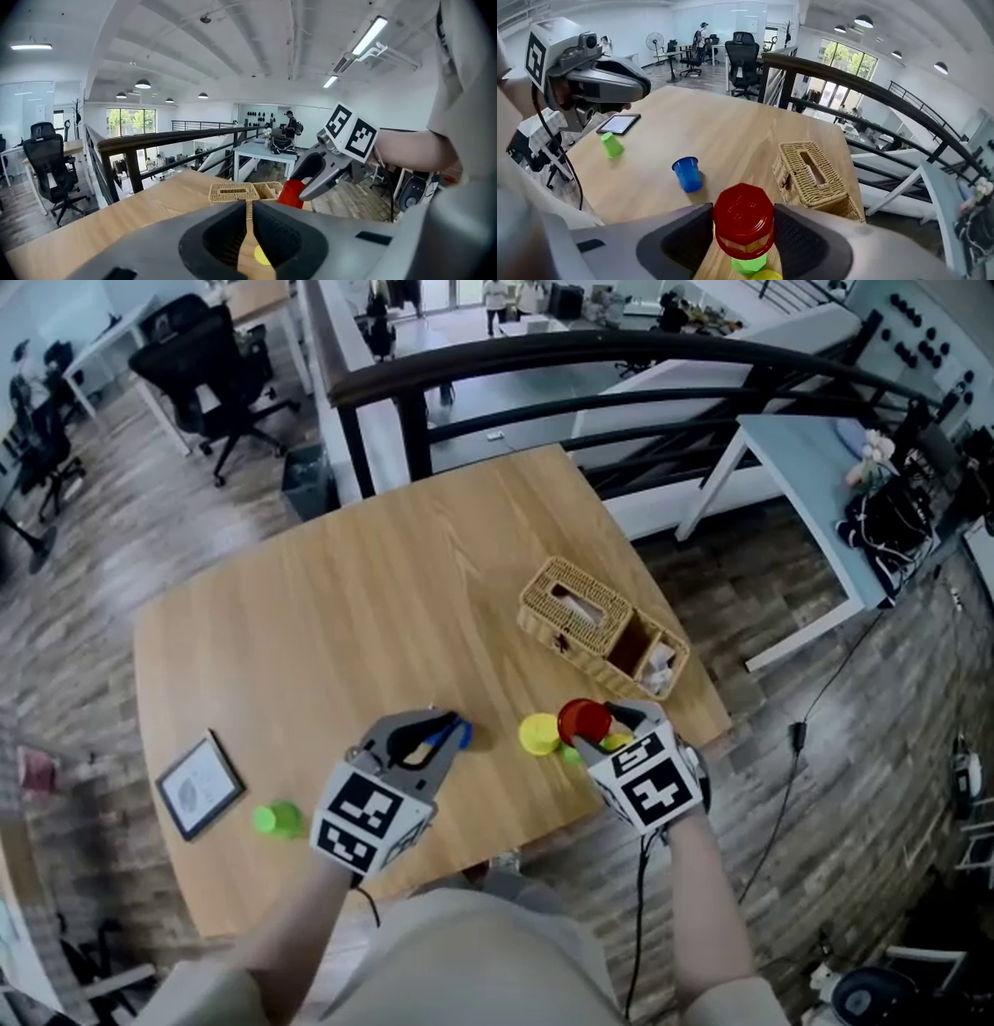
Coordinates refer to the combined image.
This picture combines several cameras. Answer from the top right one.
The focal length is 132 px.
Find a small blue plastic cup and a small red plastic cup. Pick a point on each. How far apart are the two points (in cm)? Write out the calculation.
Small blue plastic cup: pixel (686, 174), depth ≈ 31.4 cm
Small red plastic cup: pixel (743, 216), depth ≈ 9.5 cm
Gap across the image ≈ 14.7 cm
Depth gap = 31.4 − 9.5 = 21.9 cm
Distance = √(gap across the image² + depth gap²) = √(14.7² + 21.9²) = 26.4 cm
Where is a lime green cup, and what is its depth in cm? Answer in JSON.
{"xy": [749, 262], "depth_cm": 17.2}
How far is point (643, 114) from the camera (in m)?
0.591
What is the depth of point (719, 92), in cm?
277.3
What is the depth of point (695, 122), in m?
0.571
